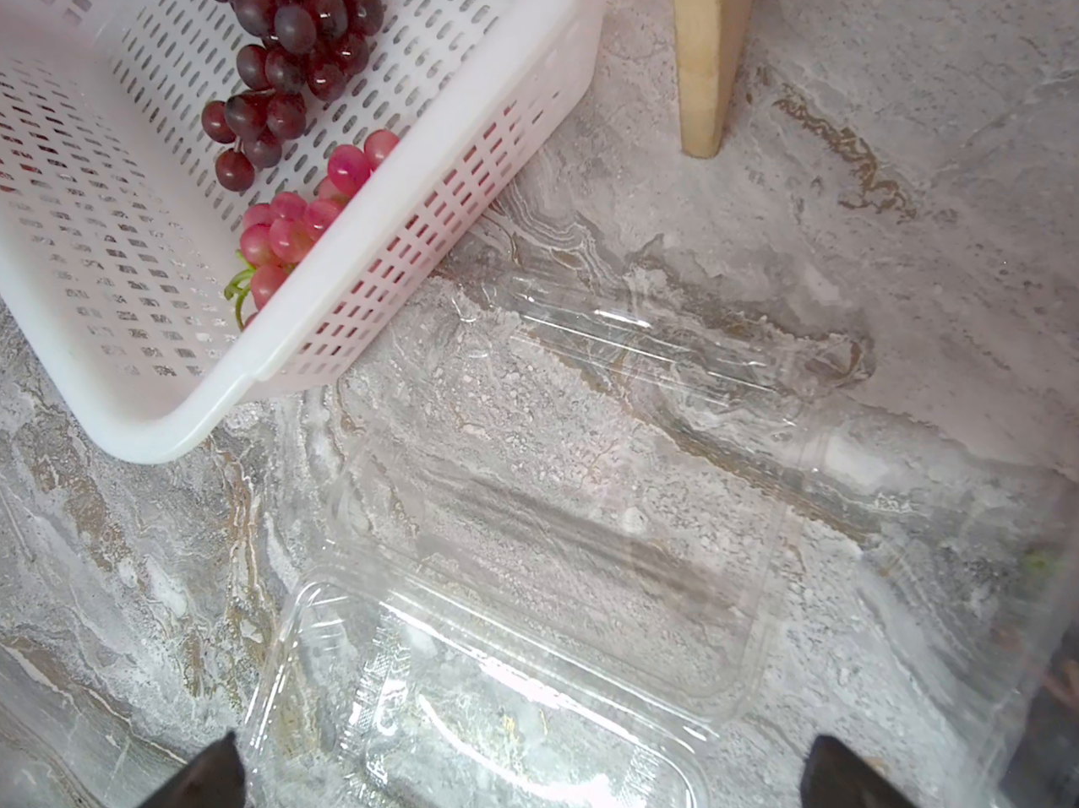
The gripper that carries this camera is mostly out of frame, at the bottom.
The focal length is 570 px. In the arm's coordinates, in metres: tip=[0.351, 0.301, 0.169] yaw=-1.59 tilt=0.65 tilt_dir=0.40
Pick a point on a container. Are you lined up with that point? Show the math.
Container: at (53, 65)
Where the gripper would land if lowered straight down: (624, 622)
Gap right in the image ≈ -0.324 m
Gap up in the image ≈ 0.289 m
Image right, in the arm's axes = (cos(yaw), sin(yaw)) = (cos(-1.59), sin(-1.59)) = (-0.019, -1.000)
Image up, in the arm's axes = (-sin(yaw), cos(yaw)) = (1.000, -0.019)
Move = gap right × image right + gap up × image up = -0.324 × (-0.019, -1.000) + 0.289 × (1.000, -0.019) = (0.295, 0.319) m
New position = tip + move = (0.351, 0.301) + (0.295, 0.319) = (0.646, 0.620) m
Length of the move = √(0.295² + 0.319²) = 0.434 m
Lined up (within 0.02 m)? 0.434 ≥ 0.02, so no
